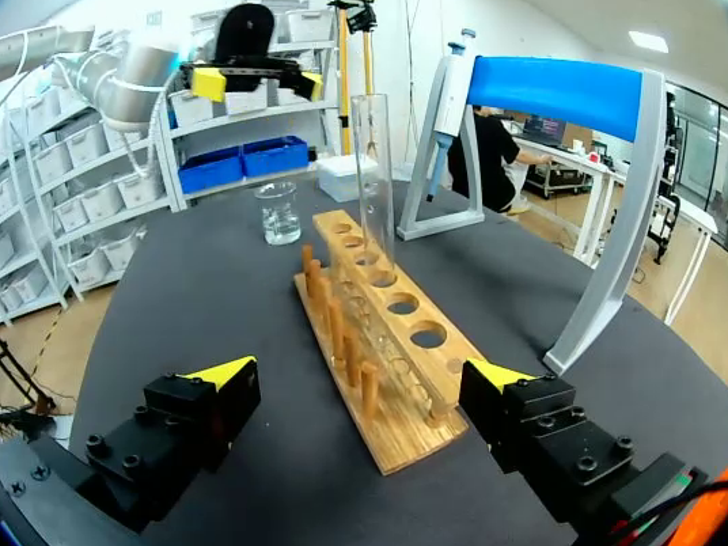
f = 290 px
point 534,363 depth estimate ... 22.5 centimeters
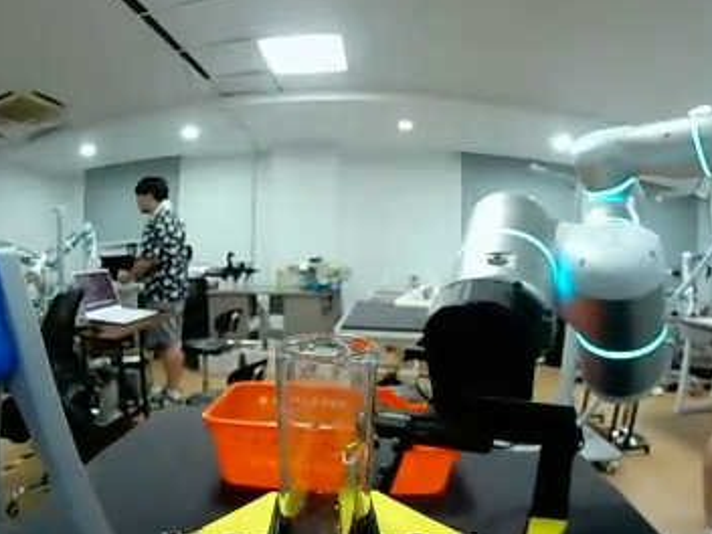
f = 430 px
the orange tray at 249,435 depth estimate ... 42.5 centimeters
